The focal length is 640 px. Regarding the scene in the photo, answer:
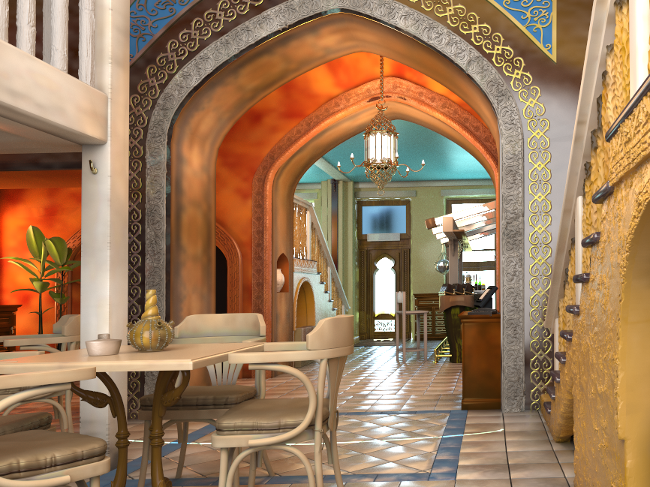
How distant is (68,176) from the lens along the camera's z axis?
27.5 feet

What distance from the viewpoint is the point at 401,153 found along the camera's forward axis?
14544 millimetres

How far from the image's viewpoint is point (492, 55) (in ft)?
22.6

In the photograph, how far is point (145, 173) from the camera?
304 inches

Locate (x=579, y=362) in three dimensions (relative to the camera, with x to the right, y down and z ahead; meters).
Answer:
(1.49, 0.71, 3.54)

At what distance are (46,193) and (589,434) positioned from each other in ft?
33.9

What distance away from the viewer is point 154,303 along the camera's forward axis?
3814 millimetres

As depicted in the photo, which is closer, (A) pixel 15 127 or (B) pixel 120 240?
(A) pixel 15 127

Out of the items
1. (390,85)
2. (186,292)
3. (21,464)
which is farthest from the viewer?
(390,85)

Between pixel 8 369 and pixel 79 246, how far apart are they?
8.37 metres

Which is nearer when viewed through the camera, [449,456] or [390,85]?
[449,456]

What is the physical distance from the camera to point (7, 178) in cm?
856

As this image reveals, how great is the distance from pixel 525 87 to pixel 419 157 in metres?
8.20

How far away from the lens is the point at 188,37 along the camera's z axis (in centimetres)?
773

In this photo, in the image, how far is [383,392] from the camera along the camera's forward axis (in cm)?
837

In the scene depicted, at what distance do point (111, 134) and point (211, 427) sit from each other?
9.79ft

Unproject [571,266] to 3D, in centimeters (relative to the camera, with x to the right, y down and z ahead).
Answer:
(182, 16, 454)

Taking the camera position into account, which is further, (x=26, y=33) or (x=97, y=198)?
(x=97, y=198)

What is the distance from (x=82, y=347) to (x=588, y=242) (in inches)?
154

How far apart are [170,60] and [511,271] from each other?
4.41m

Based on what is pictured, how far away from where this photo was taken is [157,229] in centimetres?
754

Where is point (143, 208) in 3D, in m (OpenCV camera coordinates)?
(-1.90, -0.36, 7.70)

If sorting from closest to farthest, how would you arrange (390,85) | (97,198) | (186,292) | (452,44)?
(97,198) → (452,44) → (186,292) → (390,85)
